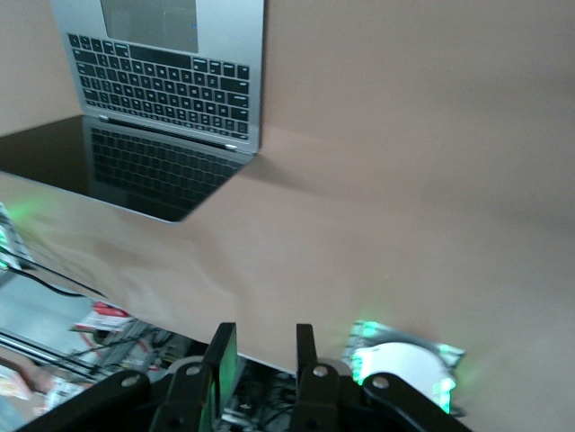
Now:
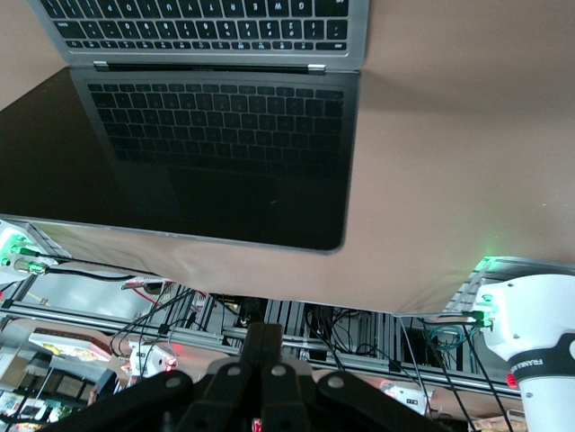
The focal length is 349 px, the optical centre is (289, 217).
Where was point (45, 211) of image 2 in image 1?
[33, 177]
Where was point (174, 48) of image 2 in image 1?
[150, 118]
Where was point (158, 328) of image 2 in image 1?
[89, 369]
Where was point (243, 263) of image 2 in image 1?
[174, 295]
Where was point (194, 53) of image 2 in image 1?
[161, 123]
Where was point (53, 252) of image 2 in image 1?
[20, 255]
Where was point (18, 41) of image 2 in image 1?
[58, 95]
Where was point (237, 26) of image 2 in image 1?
[187, 114]
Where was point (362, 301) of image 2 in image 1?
[269, 354]
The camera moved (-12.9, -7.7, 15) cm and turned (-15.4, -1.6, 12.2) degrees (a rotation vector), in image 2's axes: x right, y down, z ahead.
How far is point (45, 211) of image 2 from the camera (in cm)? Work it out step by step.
Match in image 1: (33, 177)
Lens distortion: small
Without the rotation = (33, 177) rotated by (15.4, 1.6, -12.2) degrees = (23, 137)
Parallax in y = 137 − 211 = -74 px
Pixels from centre = 137 − 217 = -80 px
Depth = (focal length × move down − pixels from centre × move ahead) ÷ parallax = (349 × (-7.7) − (-80) × 15) ÷ (-74) = (-2687.3 − (-1200)) ÷ (-74) = -1487.3 ÷ (-74) = 20.1 cm
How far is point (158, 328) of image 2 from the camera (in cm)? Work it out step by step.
Match in image 1: (89, 369)
Lens distortion: small
Without the rotation = (89, 369) rotated by (15.4, 1.6, -12.2) degrees = (142, 299)
Parallax in y = 299 − 328 = -29 px
Pixels from centre = 299 − 217 = 82 px
Depth = (focal length × move down − pixels from centre × move ahead) ÷ parallax = (349 × (-7.7) − 82 × 15) ÷ (-29) = (-2687.3 − 1230) ÷ (-29) = -3917.3 ÷ (-29) = 135.1 cm
